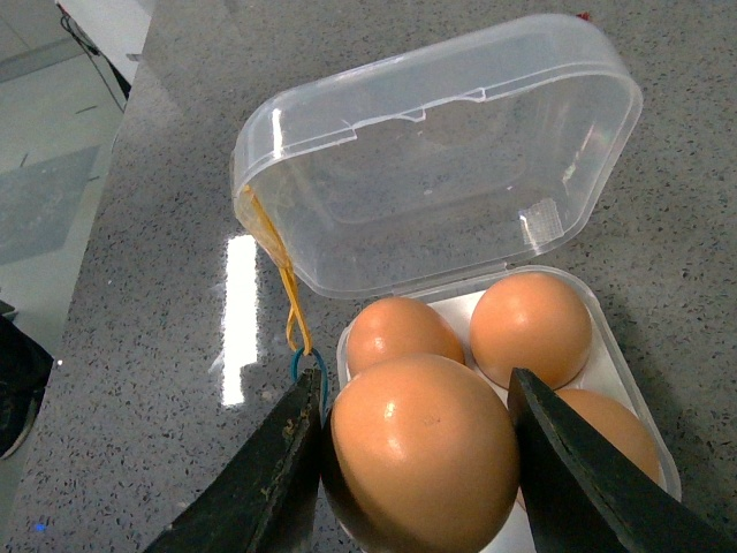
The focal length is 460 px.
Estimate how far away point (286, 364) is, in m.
0.225
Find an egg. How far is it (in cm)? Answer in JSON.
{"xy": [420, 455], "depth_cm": 8.0}
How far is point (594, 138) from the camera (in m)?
0.120
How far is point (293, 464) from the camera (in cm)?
7.2
